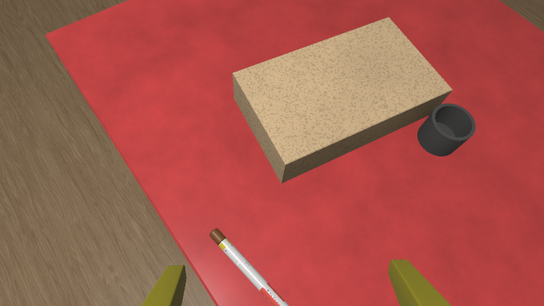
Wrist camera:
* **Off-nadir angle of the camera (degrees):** 27
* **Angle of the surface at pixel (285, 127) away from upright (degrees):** 90
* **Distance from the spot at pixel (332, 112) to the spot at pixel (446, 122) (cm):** 14
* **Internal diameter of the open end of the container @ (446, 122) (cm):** 4
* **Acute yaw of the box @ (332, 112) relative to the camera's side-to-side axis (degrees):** 27
